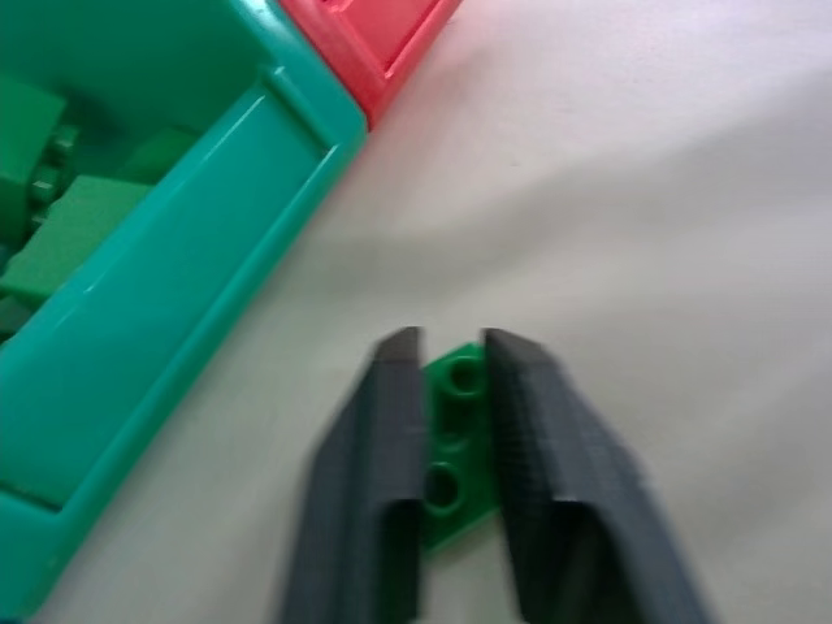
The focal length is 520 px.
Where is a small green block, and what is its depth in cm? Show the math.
Position in the image: (455, 455)
Endpoints: (459, 534), (463, 345)
Span in pixels = sqrt((463 - 459)**2 + (534 - 345)**2) = 189 px
Physical span ~ 3.3 cm
Depth = focal length * physical span / span in pixels = 520 * 3.3 / 189 = 9.1 cm
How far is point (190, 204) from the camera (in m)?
0.09
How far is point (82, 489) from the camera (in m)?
0.08
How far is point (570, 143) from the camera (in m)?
0.14
